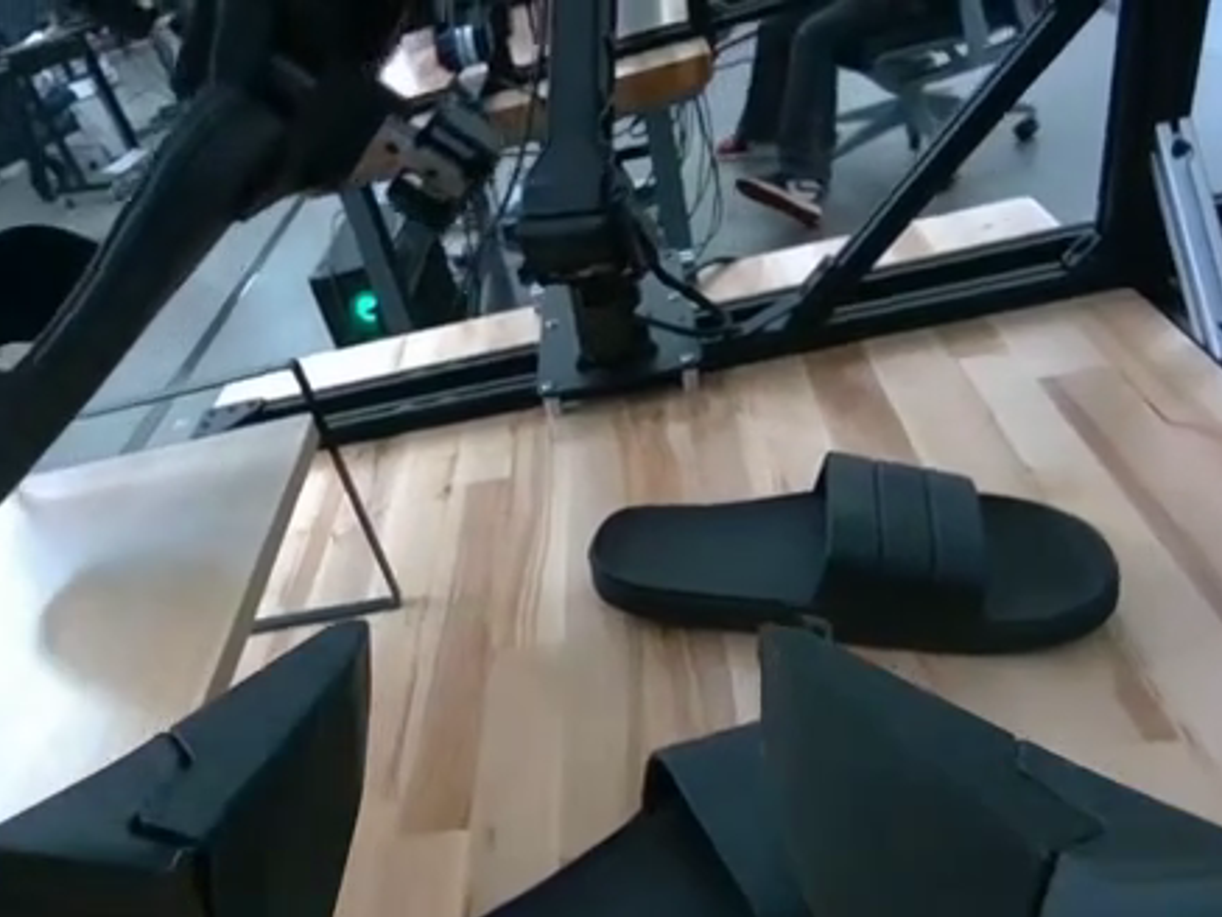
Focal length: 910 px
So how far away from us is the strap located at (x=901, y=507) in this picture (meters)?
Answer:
0.459 meters
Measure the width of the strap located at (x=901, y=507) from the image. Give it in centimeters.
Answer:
7.3 centimeters
